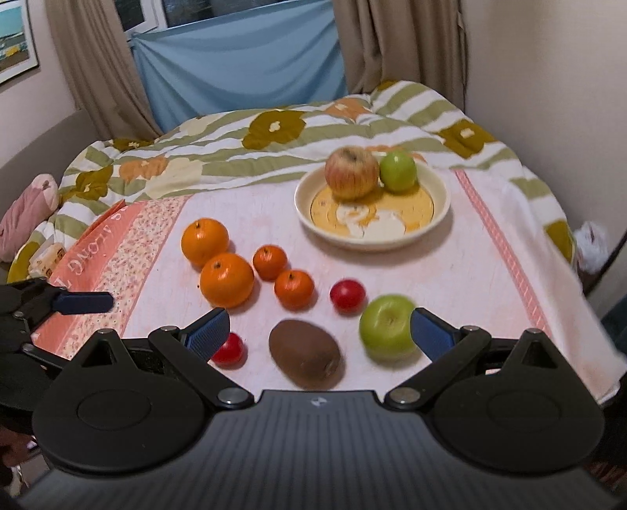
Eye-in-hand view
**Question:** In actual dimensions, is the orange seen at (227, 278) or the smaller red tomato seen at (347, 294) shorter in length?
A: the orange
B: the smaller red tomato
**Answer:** B: the smaller red tomato

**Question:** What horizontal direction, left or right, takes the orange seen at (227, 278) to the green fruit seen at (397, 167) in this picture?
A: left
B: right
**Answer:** B: right

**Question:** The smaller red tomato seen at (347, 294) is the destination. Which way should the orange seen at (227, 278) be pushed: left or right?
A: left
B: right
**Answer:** B: right

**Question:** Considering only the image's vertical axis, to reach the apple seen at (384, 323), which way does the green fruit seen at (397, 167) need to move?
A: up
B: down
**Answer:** B: down

